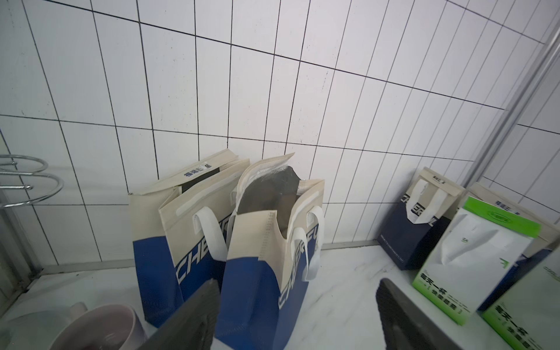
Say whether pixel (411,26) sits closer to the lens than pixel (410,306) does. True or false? False.
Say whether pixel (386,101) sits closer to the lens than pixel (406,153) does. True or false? True.
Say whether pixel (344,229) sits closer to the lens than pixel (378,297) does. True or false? False.
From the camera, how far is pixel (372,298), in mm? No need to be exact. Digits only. 480
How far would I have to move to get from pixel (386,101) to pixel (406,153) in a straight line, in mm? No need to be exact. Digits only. 170
